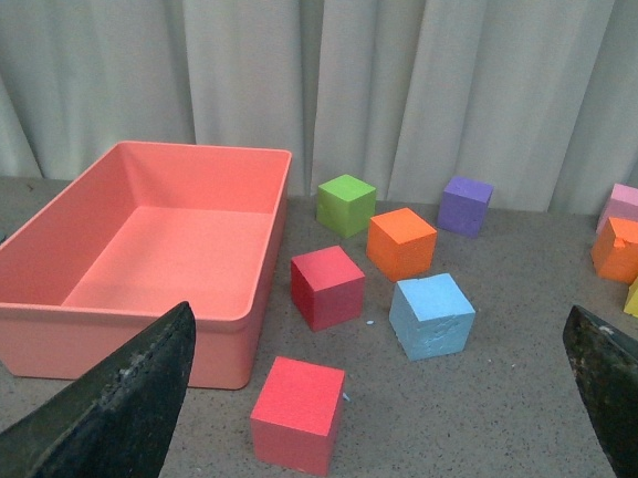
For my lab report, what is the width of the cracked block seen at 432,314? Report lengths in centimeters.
8.9
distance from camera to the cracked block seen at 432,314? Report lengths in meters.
0.424
